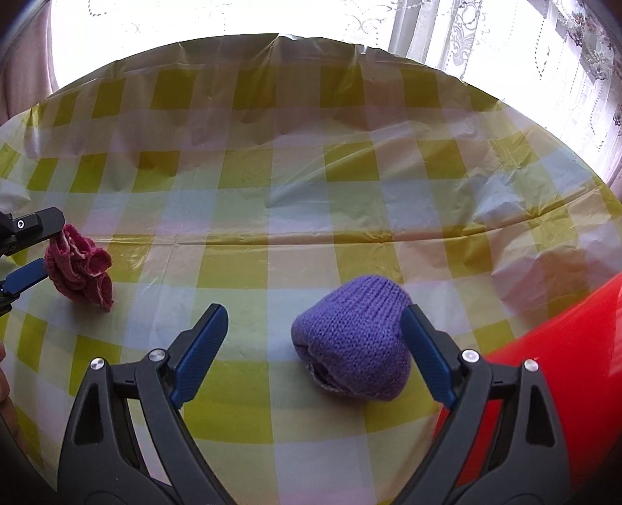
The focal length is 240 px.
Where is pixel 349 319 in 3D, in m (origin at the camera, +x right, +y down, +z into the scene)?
(0.016, 0.037, 0.107)

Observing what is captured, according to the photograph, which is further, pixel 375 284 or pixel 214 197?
pixel 214 197

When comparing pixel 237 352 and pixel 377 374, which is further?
pixel 237 352

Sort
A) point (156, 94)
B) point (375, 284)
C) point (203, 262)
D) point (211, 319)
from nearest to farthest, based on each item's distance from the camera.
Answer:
point (211, 319), point (375, 284), point (203, 262), point (156, 94)

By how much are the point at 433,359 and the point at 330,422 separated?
8.5 cm

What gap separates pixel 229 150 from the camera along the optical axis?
248mm

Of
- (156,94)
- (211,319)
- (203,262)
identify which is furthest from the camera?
(156,94)

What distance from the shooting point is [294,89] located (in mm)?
241

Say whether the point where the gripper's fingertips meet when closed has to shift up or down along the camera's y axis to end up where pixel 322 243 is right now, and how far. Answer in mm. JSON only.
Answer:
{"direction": "up", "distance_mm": 34}

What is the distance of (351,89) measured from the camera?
24.2 cm

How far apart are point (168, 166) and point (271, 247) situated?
0.165m

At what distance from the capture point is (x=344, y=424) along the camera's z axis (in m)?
0.114

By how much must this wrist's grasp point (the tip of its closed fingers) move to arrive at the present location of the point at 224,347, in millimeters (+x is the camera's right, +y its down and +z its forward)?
(-60, 33, 9)

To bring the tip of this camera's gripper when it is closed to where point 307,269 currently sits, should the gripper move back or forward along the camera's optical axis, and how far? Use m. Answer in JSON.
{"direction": "forward", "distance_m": 0.059}

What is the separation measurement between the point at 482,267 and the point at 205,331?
24.9 cm

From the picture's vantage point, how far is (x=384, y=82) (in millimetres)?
239

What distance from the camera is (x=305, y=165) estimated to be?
0.799 feet

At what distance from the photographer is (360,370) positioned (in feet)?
0.318

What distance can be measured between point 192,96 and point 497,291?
16.03 inches

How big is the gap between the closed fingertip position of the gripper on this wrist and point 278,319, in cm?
4.2

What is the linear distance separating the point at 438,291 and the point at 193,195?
0.827 ft

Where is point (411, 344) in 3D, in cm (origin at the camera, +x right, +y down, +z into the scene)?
(4.3, 4.6, 9.3)

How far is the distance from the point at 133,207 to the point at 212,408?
8.34 inches

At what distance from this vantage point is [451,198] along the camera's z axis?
22.6 centimetres

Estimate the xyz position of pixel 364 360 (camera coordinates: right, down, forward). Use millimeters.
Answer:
(23, 54, 97)

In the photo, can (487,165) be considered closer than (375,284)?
No

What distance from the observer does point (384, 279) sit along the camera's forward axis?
13.3 cm
